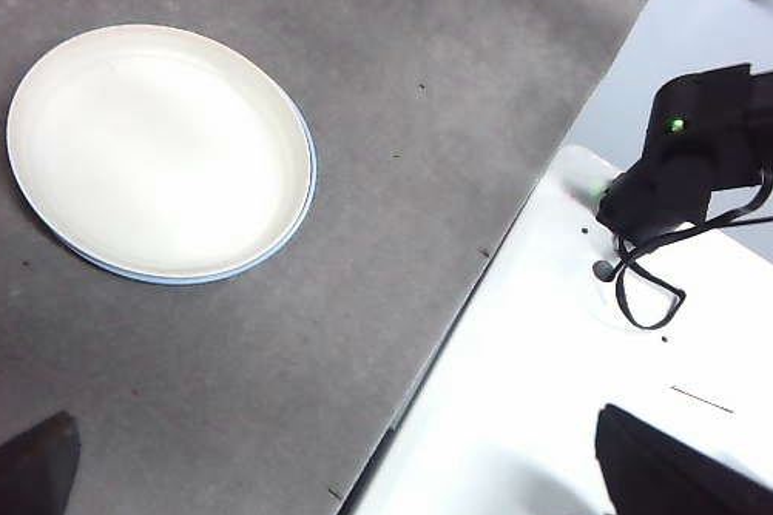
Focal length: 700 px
The breadth of the white plate is about 22 cm.
Looking through the camera, the white plate is about 51 cm away.
